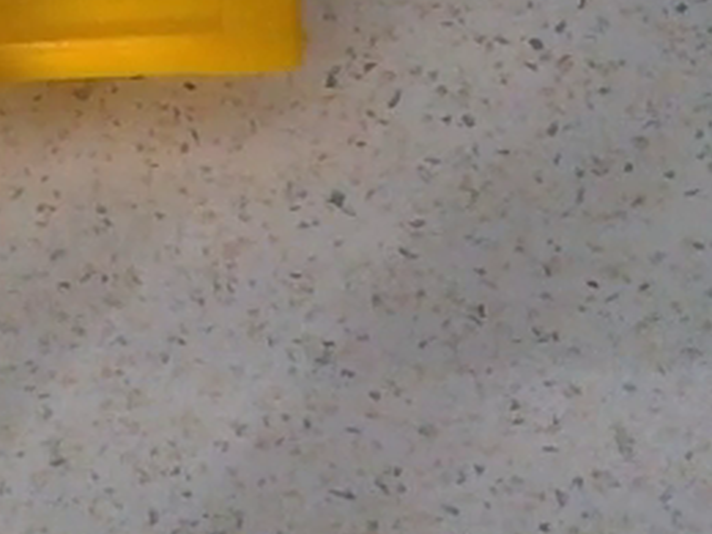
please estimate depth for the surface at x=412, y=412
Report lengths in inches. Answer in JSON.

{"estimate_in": 9.1}

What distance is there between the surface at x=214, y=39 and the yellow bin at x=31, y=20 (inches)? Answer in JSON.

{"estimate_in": 1.6}

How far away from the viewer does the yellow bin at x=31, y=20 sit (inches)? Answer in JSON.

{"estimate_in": 9.2}

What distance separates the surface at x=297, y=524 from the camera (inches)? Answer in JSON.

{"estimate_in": 8.9}

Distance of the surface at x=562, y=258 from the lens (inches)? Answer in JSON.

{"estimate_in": 9.5}

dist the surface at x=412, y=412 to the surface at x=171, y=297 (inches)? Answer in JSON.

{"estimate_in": 2.4}

